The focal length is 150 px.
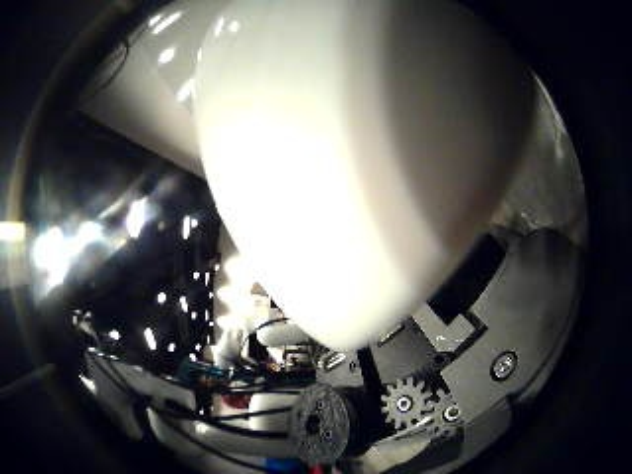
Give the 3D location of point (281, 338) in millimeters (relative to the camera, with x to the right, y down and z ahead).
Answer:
(-122, 368, 458)

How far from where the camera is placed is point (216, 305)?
469.3cm

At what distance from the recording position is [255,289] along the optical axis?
5.038 m

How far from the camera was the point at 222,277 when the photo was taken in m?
4.857

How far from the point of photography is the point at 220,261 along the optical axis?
489.8cm

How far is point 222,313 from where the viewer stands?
4697mm

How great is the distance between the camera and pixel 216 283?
4788 mm

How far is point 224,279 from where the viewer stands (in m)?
4.865

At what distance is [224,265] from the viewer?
4.917 m

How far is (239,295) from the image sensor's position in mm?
4916

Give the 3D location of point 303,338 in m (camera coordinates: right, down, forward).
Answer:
(-0.047, 0.379, 0.478)
